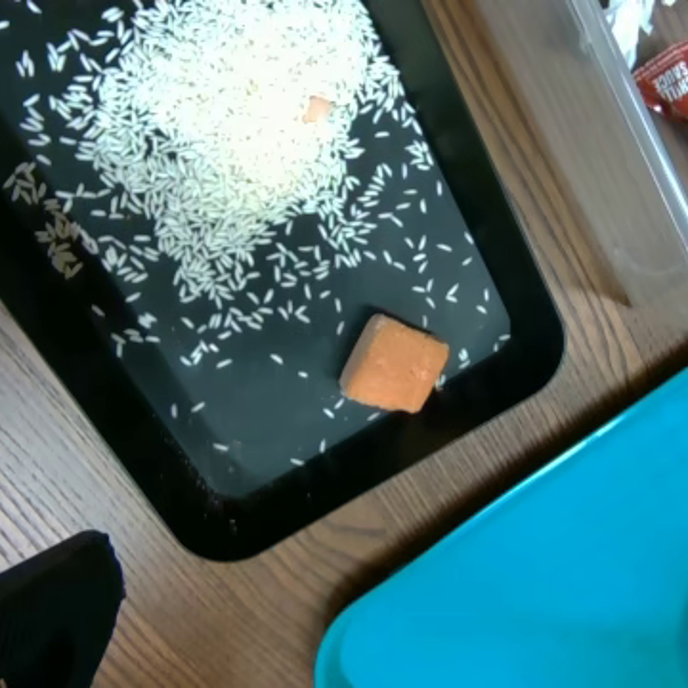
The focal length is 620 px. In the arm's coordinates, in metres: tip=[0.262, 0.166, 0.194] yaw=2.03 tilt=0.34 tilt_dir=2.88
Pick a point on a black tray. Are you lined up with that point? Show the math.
Black tray: at (245, 467)
Where the gripper would land: (314, 333)
Offset right in the image ~ -0.034 m
Offset up in the image ~ -0.064 m
Image right, in the arm's axes = (cos(yaw), sin(yaw)) = (cos(2.03), sin(2.03)) = (-0.443, 0.896)
Image up, in the arm's axes = (-sin(yaw), cos(yaw)) = (-0.896, -0.443)
Move = offset right * image right + offset up * image up = -0.034 * (-0.443, 0.896) + (-0.064) * (-0.896, -0.443) = (0.072, -0.002) m
New position = tip + move = (0.262, 0.166) + (0.072, -0.002) = (0.334, 0.164) m
Distance to move = sqrt(0.072**2 + (-0.002)**2) = 0.072 m
Lined up (within 0.02 m)? 0.072 >= 0.02, so no
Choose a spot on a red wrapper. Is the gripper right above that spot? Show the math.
Red wrapper: at (669, 79)
Where the gripper would land: (314, 333)
Offset right in the image ~ 0.159 m
Offset up in the image ~ 0.116 m
Image right, in the arm's axes = (cos(yaw), sin(yaw)) = (cos(2.03), sin(2.03)) = (-0.443, 0.896)
Image up, in the arm's axes = (-sin(yaw), cos(yaw)) = (-0.896, -0.443)
Move = offset right * image right + offset up * image up = 0.159 * (-0.443, 0.896) + 0.116 * (-0.896, -0.443) = (-0.174, 0.091) m
New position = tip + move = (0.262, 0.166) + (-0.174, 0.091) = (0.088, 0.257) m
Distance to move = sqrt((-0.174)**2 + 0.091**2) = 0.196 m
Lined up (within 0.02 m)? 0.196 >= 0.02, so no
